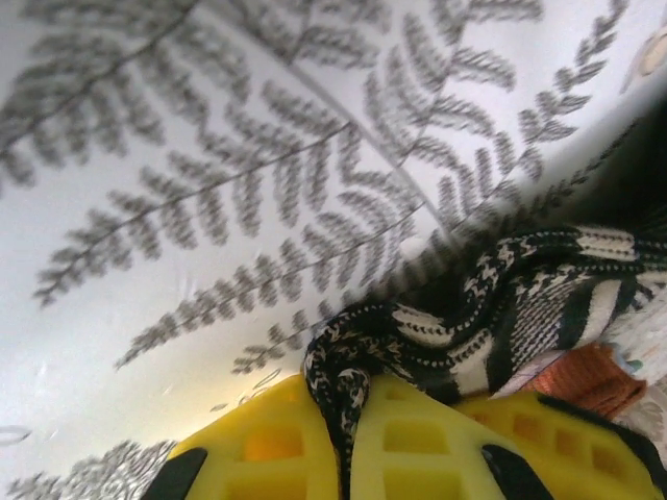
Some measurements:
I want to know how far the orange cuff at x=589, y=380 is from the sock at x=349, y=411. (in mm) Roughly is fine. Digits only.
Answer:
158
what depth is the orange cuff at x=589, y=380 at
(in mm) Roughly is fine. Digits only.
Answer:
182
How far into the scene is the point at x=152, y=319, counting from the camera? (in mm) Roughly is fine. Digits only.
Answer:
61
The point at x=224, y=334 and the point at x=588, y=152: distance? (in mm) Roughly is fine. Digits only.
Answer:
84
